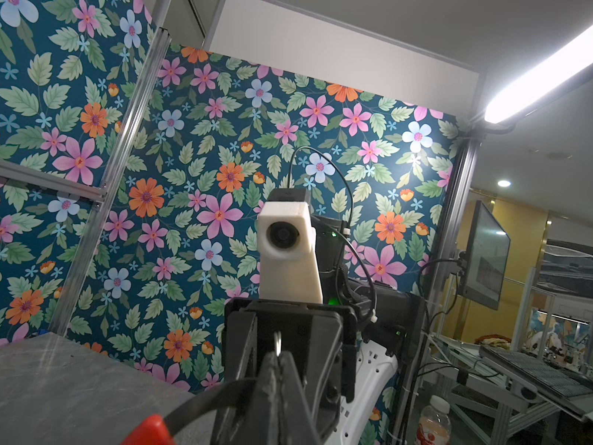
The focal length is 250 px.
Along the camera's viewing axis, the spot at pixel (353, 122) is 773 millimetres out.
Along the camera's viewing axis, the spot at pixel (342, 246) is 285 millimetres out.
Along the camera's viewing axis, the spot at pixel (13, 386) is 459 millimetres out.
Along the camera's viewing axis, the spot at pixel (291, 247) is 169 millimetres out.
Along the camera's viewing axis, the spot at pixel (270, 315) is 182 millimetres out.
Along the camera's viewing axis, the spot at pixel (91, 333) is 716 millimetres out.
